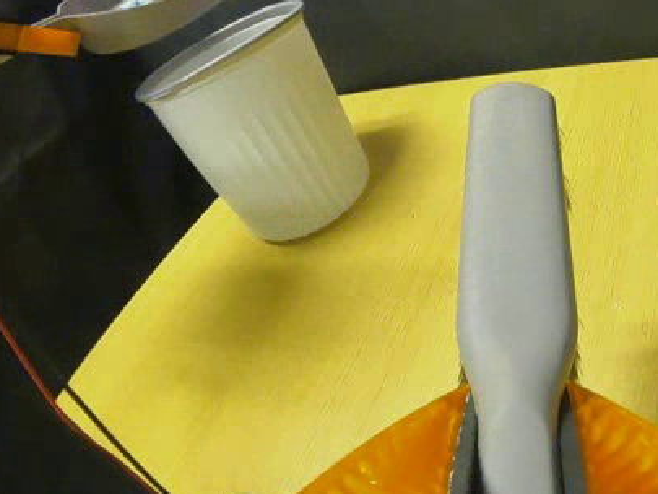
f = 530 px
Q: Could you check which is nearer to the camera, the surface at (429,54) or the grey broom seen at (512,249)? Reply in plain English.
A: The grey broom seen at (512,249) is closer.
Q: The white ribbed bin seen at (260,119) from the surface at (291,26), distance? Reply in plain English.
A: That's roughly 11.7 centimeters.
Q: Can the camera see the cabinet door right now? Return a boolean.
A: False
